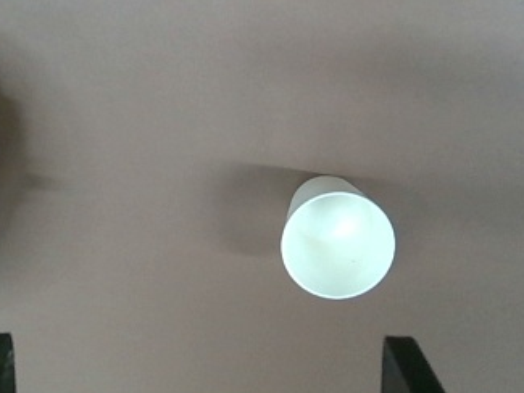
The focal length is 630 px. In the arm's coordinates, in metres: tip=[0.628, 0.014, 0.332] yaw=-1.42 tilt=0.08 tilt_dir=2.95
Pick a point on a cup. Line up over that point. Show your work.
Cup: pixel (337, 235)
Spot straight below the gripper: (235, 143)
Gap right in the image ~ 0.072 m
Gap up in the image ~ -0.054 m
Image right, in the arm's axes = (cos(yaw), sin(yaw)) = (cos(-1.42), sin(-1.42)) = (0.150, -0.989)
Image up, in the arm's axes = (-sin(yaw), cos(yaw)) = (0.989, 0.150)
Move = gap right * image right + gap up * image up = 0.072 * (0.150, -0.989) + (-0.054) * (0.989, 0.150) = (-0.043, -0.079) m
New position = tip + move = (0.628, 0.014) + (-0.043, -0.079) = (0.585, -0.065) m
Length of the move = sqrt((-0.043)**2 + (-0.079)**2) = 0.090 m
Lined up before moving (within 0.02 m)? 0.090 >= 0.02, so no
